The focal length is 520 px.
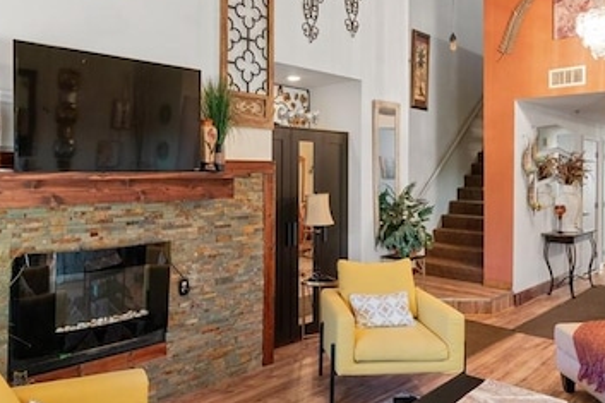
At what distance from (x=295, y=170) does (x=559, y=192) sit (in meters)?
3.88

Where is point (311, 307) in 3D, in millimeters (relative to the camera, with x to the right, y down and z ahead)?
(68, 985, 4809)

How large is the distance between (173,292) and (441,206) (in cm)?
481

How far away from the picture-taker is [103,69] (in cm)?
281

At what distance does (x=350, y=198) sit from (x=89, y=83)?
2909 mm

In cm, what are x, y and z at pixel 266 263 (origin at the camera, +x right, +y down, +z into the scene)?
(-29, 48, 400)

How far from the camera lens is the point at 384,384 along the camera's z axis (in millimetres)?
3674

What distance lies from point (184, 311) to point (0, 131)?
5.18 feet

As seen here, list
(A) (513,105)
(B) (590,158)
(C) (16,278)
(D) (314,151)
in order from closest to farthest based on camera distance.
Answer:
(C) (16,278) → (D) (314,151) → (A) (513,105) → (B) (590,158)

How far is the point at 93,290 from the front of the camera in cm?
302

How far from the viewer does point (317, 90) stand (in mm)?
5195

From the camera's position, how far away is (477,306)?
5.60m

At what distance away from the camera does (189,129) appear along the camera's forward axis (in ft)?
10.8

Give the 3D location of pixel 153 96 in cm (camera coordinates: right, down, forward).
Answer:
(-89, -62, 306)

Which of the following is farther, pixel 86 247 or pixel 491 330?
pixel 491 330

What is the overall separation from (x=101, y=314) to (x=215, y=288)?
83cm

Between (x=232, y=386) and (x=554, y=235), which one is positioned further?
(x=554, y=235)

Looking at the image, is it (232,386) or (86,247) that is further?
(232,386)

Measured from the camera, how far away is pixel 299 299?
469cm

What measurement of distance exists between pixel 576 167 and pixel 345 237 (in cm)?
324

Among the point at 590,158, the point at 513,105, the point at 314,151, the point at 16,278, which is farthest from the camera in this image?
the point at 590,158

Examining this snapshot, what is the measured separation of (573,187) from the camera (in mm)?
6932

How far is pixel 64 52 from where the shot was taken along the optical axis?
2632mm
